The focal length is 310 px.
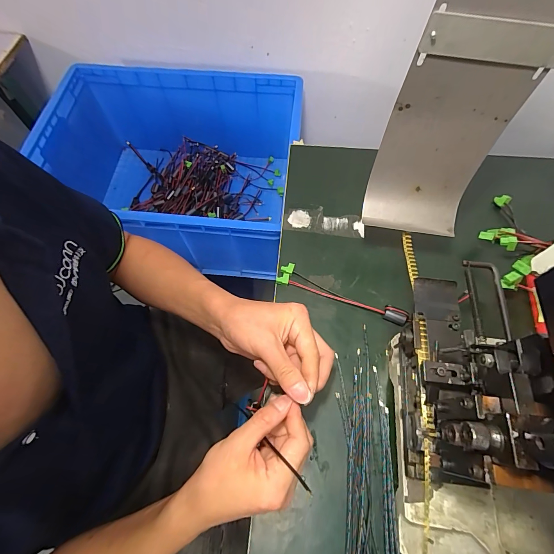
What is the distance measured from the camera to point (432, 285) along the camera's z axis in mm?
347

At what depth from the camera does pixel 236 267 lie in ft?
2.02

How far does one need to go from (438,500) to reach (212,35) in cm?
90.0

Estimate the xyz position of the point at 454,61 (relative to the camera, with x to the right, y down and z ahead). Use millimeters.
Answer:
(160, -193, 280)

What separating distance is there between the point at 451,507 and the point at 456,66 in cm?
42.1

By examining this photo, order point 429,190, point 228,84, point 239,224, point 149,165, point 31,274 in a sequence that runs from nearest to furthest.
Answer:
point 31,274, point 429,190, point 239,224, point 228,84, point 149,165

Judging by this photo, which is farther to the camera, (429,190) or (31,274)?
(429,190)

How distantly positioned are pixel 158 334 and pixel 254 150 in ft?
1.87

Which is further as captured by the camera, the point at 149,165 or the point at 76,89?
the point at 149,165

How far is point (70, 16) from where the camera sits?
0.69 meters

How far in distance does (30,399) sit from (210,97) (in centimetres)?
71.9

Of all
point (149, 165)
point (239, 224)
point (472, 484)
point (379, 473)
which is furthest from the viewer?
point (149, 165)

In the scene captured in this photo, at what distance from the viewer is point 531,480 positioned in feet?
0.65

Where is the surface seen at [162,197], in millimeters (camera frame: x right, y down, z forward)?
(-296, -204, 804)

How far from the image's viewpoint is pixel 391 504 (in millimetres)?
337

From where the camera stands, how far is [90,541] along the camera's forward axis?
317 mm

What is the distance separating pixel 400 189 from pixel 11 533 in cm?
50.7

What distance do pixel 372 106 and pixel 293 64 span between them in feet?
0.70

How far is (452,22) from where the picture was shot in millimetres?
253

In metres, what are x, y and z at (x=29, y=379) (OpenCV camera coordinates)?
(-0.202, 0.084, 0.255)

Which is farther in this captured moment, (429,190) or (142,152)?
(142,152)

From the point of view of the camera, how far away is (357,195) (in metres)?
0.56

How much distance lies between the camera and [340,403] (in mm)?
385
